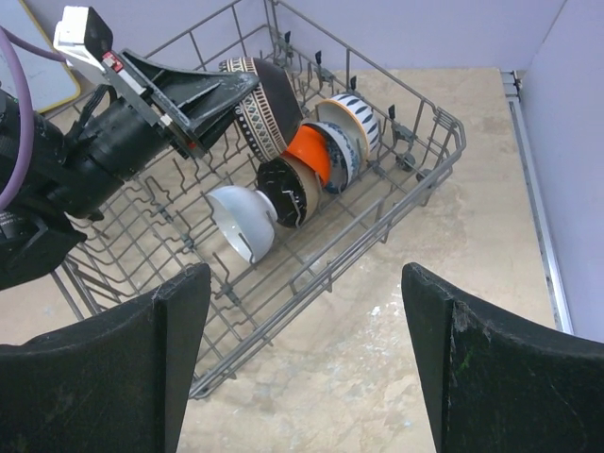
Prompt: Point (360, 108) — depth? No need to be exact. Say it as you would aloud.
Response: fifty-two centimetres

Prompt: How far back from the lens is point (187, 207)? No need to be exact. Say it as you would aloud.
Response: sixty-three centimetres

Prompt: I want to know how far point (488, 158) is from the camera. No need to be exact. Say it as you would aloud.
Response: sixty-four centimetres

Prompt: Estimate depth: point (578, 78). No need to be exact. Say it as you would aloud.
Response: fifty-six centimetres

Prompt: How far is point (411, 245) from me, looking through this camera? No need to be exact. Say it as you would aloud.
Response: fifty-eight centimetres

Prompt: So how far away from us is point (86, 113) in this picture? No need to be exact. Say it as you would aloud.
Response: thirty-one centimetres

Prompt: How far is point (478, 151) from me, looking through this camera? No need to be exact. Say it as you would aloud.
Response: sixty-four centimetres

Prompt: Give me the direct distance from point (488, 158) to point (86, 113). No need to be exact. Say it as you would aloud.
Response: sixty centimetres

